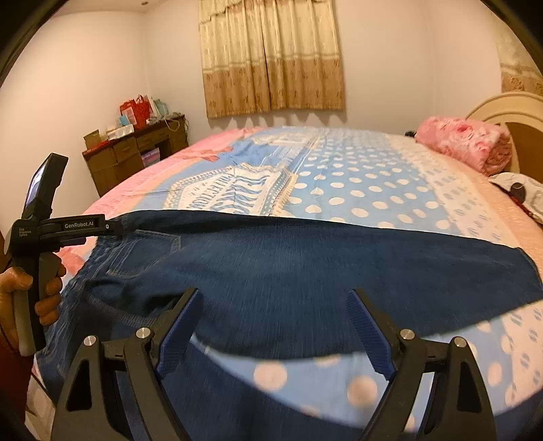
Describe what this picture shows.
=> A bedroom with dark blue jeans spread out on a bed with a patterned cover, with a pink pillow, a wooden dresser and curtains in the background, and a hand holding a black device at the left.
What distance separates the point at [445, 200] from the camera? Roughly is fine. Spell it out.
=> thirty-seven centimetres
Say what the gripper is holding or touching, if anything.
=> The gripper's open fingers are not clearly holding anything.
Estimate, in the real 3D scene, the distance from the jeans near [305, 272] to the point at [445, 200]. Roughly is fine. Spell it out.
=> forty-one centimetres
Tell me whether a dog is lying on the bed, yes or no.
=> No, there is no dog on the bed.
